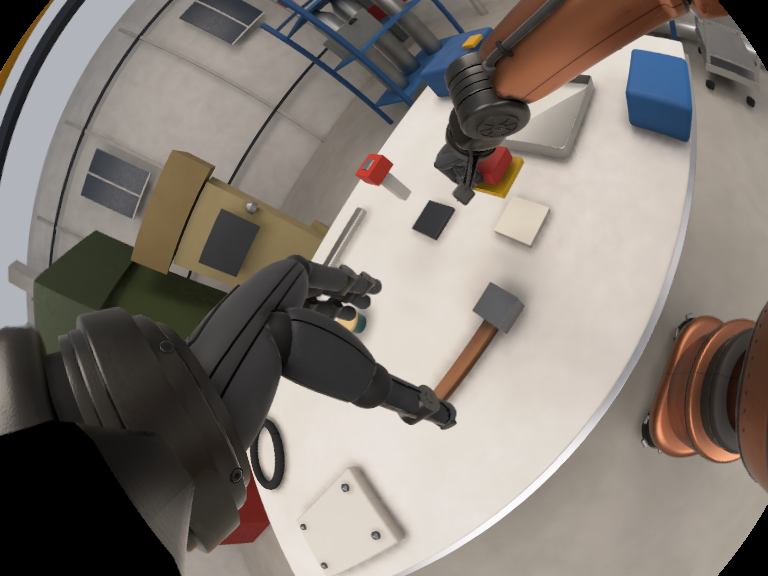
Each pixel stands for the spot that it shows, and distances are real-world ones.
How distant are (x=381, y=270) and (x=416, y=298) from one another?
0.157 metres

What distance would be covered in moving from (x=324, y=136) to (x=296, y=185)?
1136 mm

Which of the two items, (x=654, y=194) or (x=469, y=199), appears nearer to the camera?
(x=469, y=199)

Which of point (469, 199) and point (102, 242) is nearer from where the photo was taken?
point (469, 199)

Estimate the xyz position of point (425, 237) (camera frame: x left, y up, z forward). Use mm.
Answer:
(-102, 124, 640)

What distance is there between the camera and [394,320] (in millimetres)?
623

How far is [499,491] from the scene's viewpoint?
326 mm

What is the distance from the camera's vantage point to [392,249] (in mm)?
710

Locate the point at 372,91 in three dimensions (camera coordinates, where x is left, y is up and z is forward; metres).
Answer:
(0.203, 3.471, 3.800)

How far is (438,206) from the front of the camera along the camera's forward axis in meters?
0.626

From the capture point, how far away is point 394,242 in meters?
0.714

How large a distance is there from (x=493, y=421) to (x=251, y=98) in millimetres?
5286

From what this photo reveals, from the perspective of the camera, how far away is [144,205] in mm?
3166

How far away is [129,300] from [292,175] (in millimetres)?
3876

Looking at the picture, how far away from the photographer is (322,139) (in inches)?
170.36

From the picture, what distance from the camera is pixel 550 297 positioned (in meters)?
0.391

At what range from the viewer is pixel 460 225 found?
576 mm

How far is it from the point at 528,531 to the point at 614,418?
2.168ft

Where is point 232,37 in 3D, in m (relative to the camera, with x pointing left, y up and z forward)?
(2.518, 4.163, 2.464)

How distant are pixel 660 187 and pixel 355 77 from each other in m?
5.674

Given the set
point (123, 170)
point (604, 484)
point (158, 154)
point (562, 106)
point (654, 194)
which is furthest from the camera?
point (158, 154)

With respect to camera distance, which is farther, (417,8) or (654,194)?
(417,8)

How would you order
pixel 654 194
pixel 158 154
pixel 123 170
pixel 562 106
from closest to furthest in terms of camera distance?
pixel 654 194 → pixel 562 106 → pixel 123 170 → pixel 158 154
